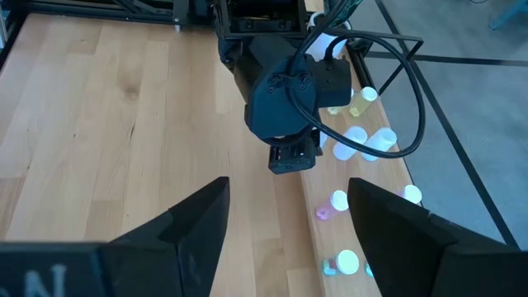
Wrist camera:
Does the end effector need a leftward or rightward shift to align with the white bottle @ (x=382, y=140)?
right
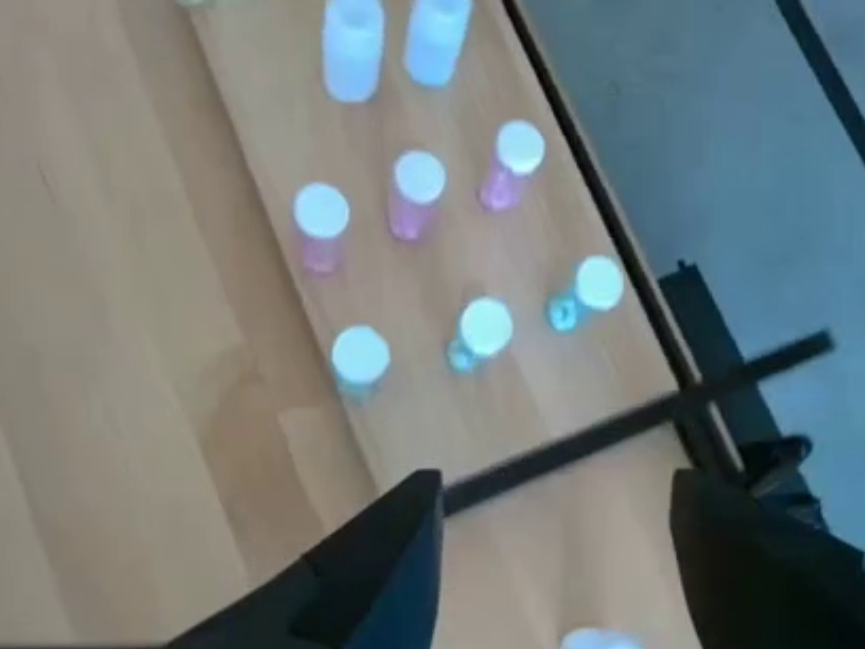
Does the end effector need a leftward or rightward shift to align with the white bottle @ (x=431, y=41)?
left
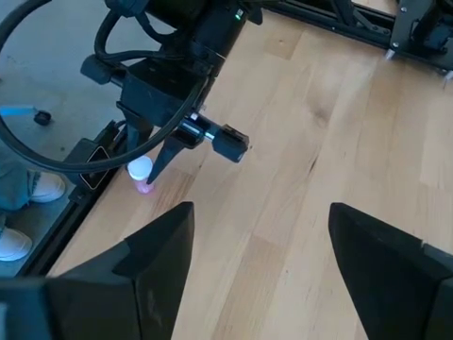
Does the end effector need a leftward or rightward shift to align with the pink bottle @ (x=145, y=164)?
left
